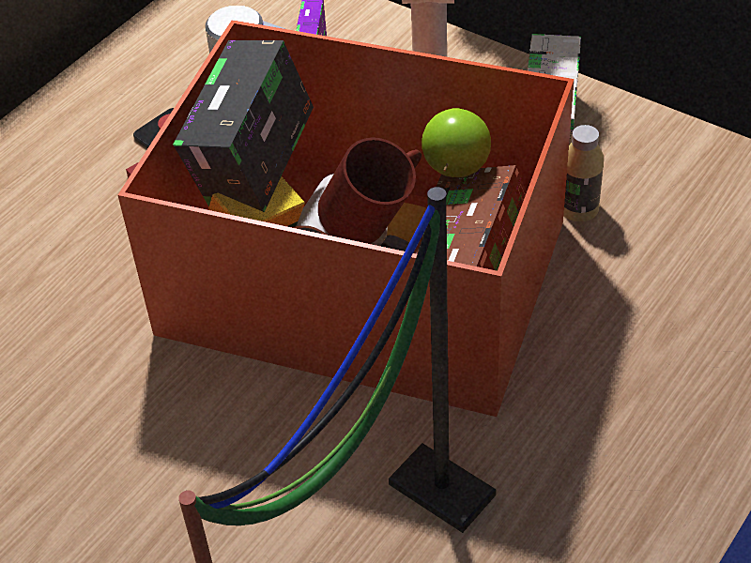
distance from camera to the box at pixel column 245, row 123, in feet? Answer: 4.6 feet.
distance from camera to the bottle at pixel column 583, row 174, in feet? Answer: 5.2 feet.
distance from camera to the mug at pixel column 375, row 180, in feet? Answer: 5.0 feet.
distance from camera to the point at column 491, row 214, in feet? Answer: 4.7 feet.
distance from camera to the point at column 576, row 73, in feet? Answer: 5.5 feet.
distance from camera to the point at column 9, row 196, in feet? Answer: 5.6 feet.
